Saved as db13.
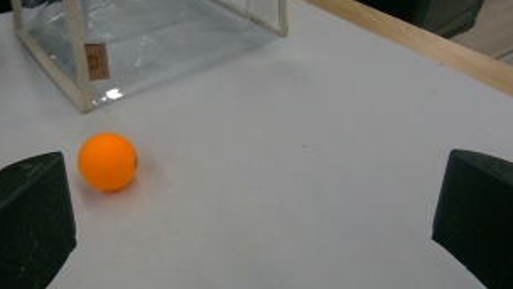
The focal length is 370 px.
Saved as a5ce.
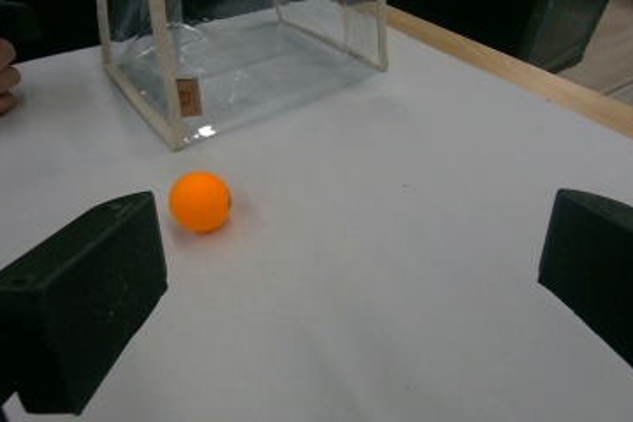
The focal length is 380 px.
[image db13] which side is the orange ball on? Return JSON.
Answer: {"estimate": "left"}
